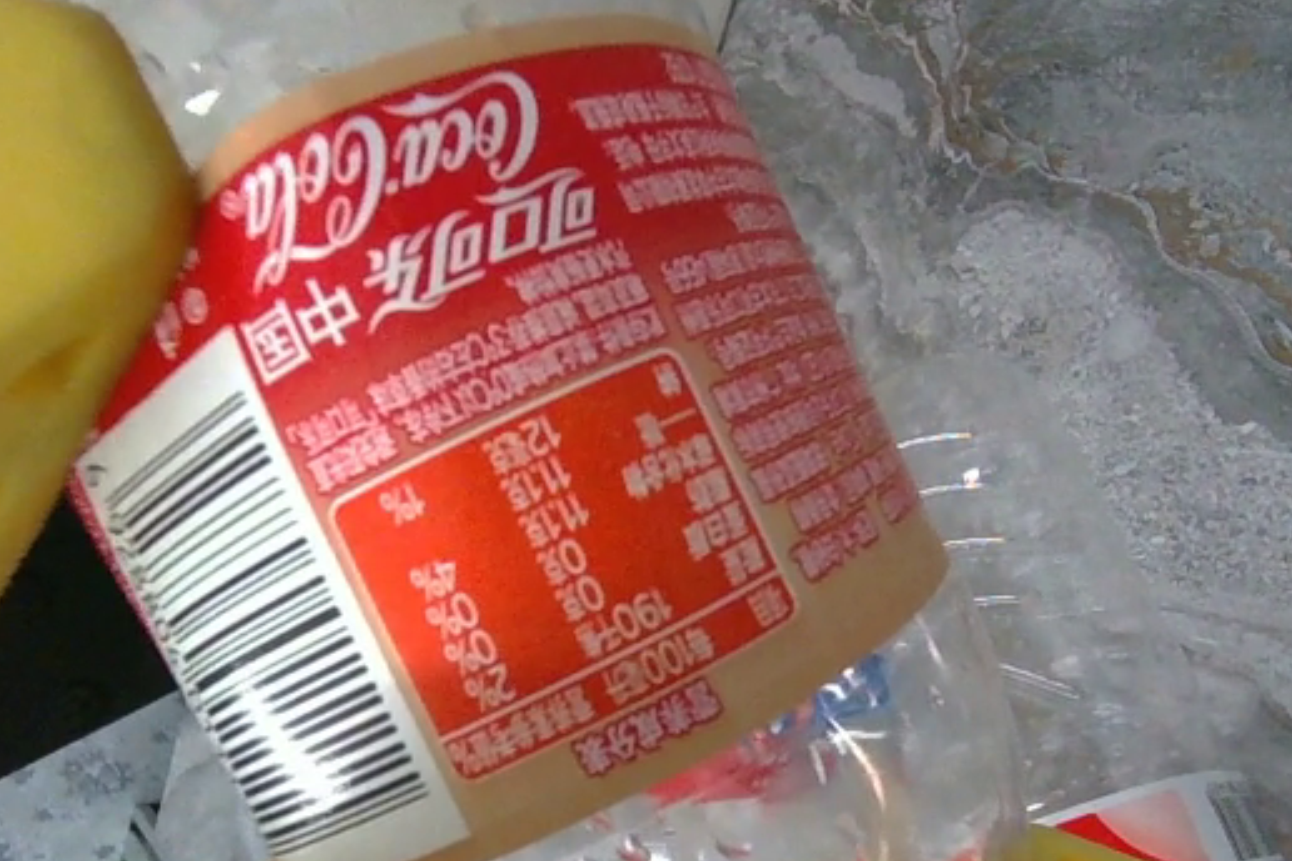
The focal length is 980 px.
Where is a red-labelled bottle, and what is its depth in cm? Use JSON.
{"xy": [522, 414], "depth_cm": 5.7}
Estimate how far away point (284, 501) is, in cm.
5.7
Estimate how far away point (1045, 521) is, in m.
0.259
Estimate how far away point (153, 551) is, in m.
0.062
